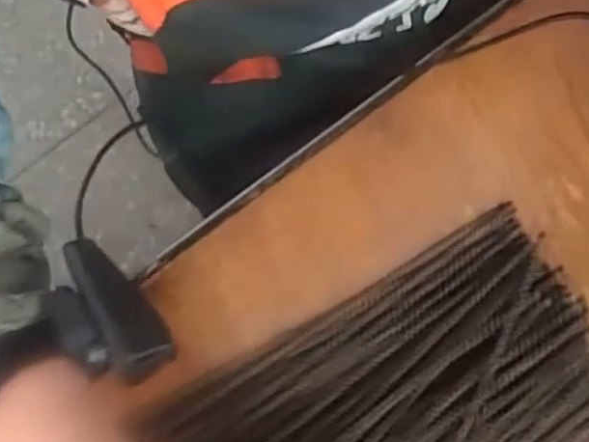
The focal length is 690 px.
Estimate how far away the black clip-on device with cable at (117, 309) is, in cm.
31.5
